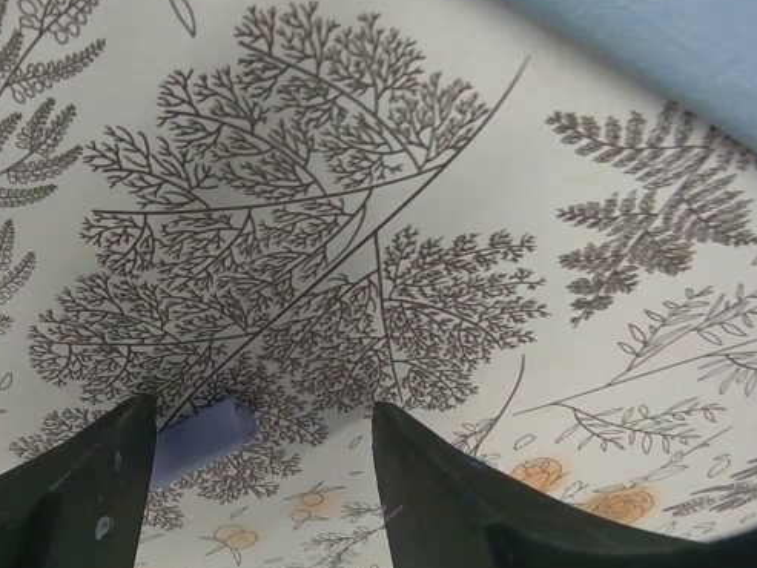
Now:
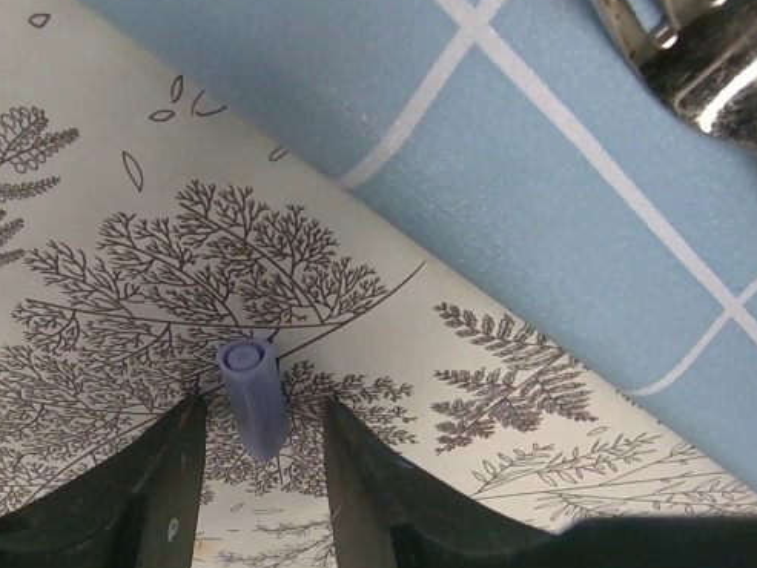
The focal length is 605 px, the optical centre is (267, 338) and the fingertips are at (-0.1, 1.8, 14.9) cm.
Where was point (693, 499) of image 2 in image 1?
out of view
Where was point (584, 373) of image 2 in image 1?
[739, 176]
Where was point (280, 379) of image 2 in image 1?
[381, 259]
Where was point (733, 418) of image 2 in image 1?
out of view
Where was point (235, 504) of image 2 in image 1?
[353, 437]
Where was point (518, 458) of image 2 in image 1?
[670, 313]
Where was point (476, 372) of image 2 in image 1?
[607, 201]
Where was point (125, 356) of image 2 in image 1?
[207, 264]
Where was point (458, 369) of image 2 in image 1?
[585, 201]
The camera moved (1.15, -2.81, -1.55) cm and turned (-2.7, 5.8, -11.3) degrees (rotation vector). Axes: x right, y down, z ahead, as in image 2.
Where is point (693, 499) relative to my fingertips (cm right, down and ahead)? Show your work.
Match in image 1: out of view, so can't triangulate
Estimated depth ~ 18.0 cm
Right of the camera ~ 12.9 cm
Down from the camera ~ 4.9 cm
From the fingertips = (right, down, depth) - fingertips = (12.9, 4.9, 18.0) - (-0.1, 1.8, 14.9) = (13.0, 3.1, 3.1) cm
Would closing now pinch that exact spot? no
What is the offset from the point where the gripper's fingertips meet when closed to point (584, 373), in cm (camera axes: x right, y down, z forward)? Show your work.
Match in image 1: (739, 176)
Lens distortion: small
Corrected for the turn = (739, 176) rotated by (2.7, -5.8, 11.3) degrees = (675, 242)
Disparity in y = 242 - 373 = -131 px
Pixels from centre = 242 - 338 = -96 px
Depth = (focal length * move down - pixels from centre * move ahead) / disparity = (605 * (-2.81) - (-96) * (-1.55)) / (-131) = (-1700.05 - 148.8) / (-131) = -1848.85 / (-131) = 14.1 cm
Right of the camera = (x - centre x) * depth / focal length = (584 - 267) * 14.1 / 605 = 7.4 cm
Down from the camera = (y - centre y) * depth / focal length = (373 - 338) * 14.1 / 605 = 0.8 cm
From the fingertips = (right, down, depth) - fingertips = (7.4, 0.8, 14.1) - (-0.1, 1.8, 14.9) = (7.5, -1.0, -0.8) cm
Would closing now pinch that exact spot? no
